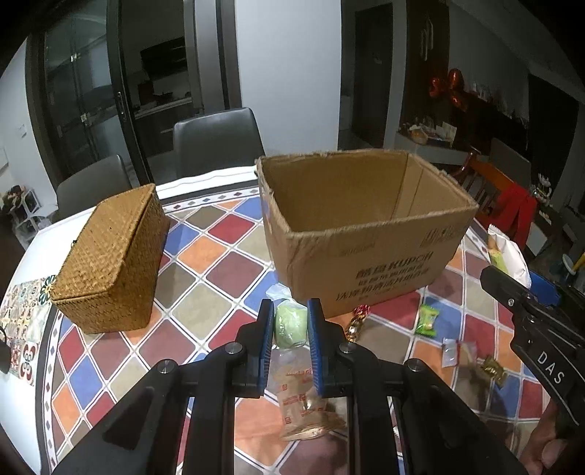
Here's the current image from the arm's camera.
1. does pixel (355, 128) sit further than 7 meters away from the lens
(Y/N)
N
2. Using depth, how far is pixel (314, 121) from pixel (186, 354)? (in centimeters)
138.1 centimeters
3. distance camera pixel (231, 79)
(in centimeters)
94.1 centimeters
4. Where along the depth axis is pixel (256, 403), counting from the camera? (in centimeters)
19.8 centimeters
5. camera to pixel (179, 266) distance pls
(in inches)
13.3 inches
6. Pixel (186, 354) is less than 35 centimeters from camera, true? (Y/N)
Y
